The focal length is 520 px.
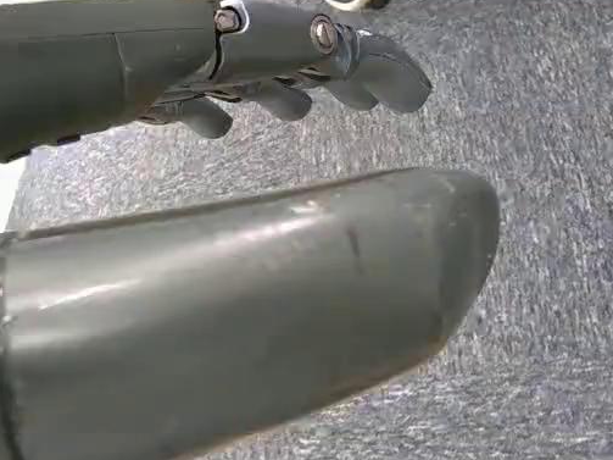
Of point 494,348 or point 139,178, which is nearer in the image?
point 494,348

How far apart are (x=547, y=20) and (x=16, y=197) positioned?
4.839ft

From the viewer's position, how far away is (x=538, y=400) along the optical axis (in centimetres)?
66.5

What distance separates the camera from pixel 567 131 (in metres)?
0.777

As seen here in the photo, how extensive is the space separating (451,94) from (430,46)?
0.123 m

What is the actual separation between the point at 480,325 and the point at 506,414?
4.71 inches

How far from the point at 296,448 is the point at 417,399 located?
20.5 cm

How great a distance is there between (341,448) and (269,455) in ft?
0.411

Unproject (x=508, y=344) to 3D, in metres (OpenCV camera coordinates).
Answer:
(0.270, 0.153, 0.707)

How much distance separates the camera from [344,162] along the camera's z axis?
37.96 inches

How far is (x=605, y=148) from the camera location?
740mm

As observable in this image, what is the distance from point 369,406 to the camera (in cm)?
76.9

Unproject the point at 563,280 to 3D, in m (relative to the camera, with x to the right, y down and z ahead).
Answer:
(0.342, 0.066, 0.703)

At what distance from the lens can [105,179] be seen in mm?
1337

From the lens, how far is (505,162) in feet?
2.647

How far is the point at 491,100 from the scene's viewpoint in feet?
2.819

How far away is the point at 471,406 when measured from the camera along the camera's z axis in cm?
70.1

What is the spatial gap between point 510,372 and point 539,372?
0.035m

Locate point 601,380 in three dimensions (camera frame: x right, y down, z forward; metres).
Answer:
(0.356, 0.181, 0.640)
